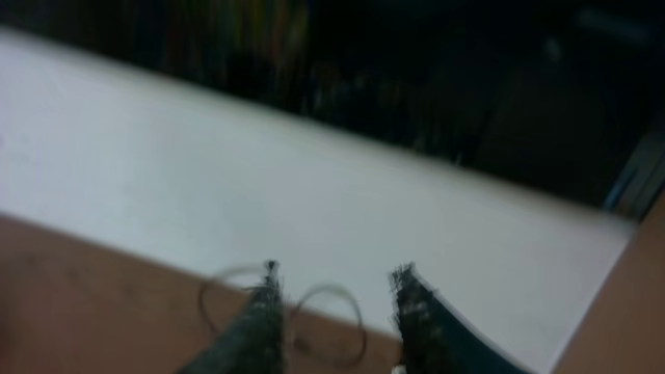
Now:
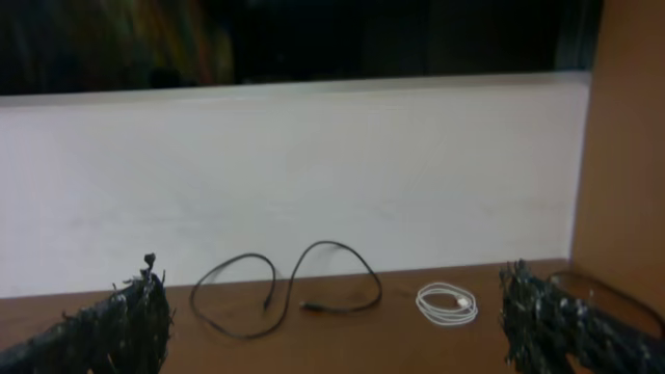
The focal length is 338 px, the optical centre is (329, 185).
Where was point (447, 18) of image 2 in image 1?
[518, 129]
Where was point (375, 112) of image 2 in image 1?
[419, 191]
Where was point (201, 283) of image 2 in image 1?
[215, 279]
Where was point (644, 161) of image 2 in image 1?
[653, 334]
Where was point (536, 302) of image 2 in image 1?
on the gripper
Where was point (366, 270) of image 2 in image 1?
[357, 325]
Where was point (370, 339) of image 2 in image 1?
out of view
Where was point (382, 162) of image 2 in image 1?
[409, 236]
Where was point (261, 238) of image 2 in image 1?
[278, 261]
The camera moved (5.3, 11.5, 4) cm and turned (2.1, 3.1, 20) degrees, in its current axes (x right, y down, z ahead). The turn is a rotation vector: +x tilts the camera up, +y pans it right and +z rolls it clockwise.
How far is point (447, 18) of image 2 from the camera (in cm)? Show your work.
Same point in image 1: (518, 129)
Lens distortion: small
With the camera's turn undone = (518, 129) rotated by (-2.1, -3.1, -20) degrees = (466, 87)
Disparity in y = 87 - 18 = 69 px
Pixels from centre = 87 - 185 = -98 px
Depth = (focal length * move down - pixels from centre * move ahead) / disparity = (338 * 11.5 - (-98) * 4) / 69 = (3887 - (-392)) / 69 = 4279 / 69 = 62.0 cm
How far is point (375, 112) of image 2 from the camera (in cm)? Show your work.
Same point in image 1: (419, 191)
Lens distortion: small
With the camera's turn undone = (419, 191) rotated by (-2.1, -3.1, -20) degrees = (399, 175)
Disparity in y = 175 - 112 = 63 px
Pixels from centre = 175 - 185 = -10 px
Depth = (focal length * move down - pixels from centre * move ahead) / disparity = (338 * 11.5 - (-10) * 4) / 63 = (3887 - (-40)) / 63 = 3927 / 63 = 62.3 cm
